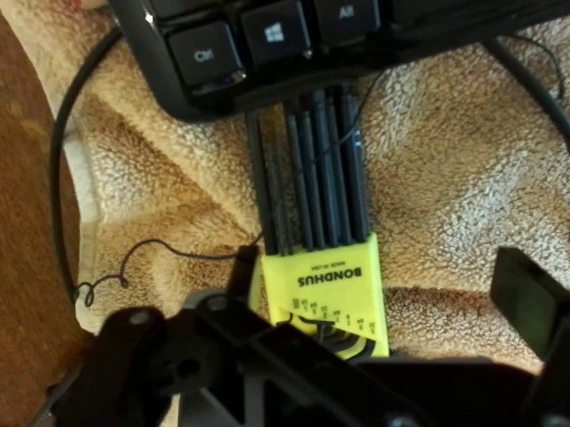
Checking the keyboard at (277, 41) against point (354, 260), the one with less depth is the keyboard at (277, 41).
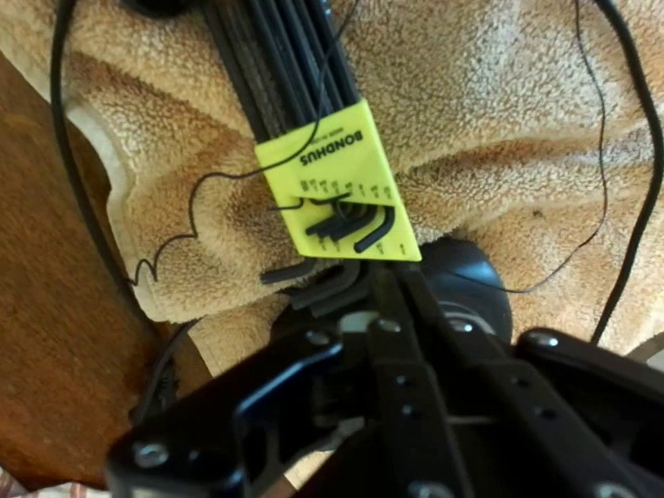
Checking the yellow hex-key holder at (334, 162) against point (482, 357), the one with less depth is point (482, 357).
